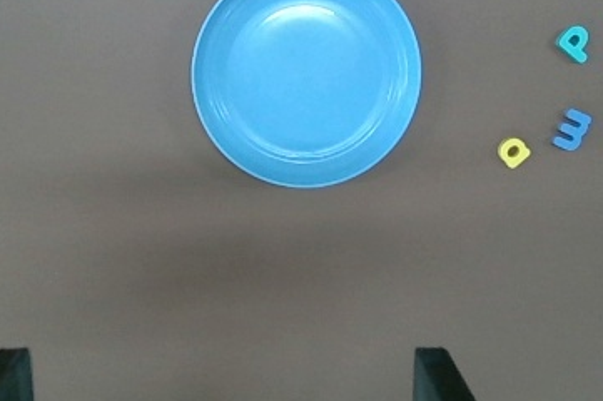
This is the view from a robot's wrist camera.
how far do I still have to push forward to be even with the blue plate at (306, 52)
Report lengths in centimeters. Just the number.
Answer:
41.5
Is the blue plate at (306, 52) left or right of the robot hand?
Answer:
right
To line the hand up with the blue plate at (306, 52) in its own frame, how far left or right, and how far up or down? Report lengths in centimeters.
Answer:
4.5 right / 8.3 up
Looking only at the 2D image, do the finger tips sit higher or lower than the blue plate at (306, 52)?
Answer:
lower
